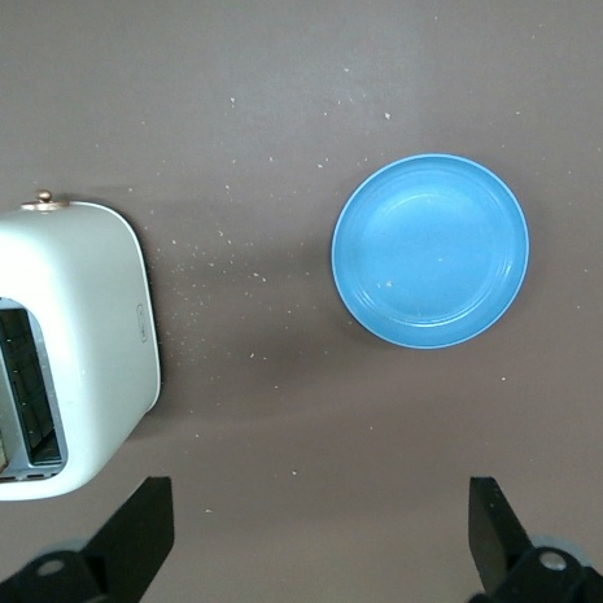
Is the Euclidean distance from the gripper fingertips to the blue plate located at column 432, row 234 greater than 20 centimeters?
yes

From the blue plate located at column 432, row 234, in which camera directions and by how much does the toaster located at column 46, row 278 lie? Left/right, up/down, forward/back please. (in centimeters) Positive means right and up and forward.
(-29.9, -5.1, -16.1)

